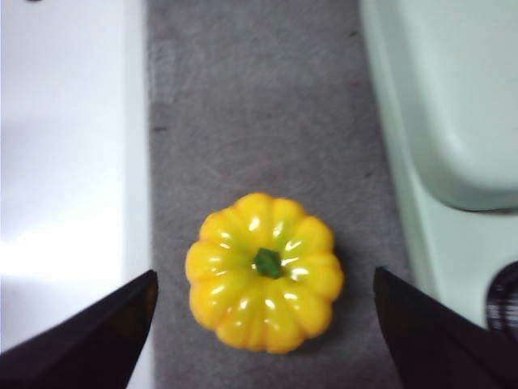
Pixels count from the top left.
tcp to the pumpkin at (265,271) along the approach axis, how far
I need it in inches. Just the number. 1.2
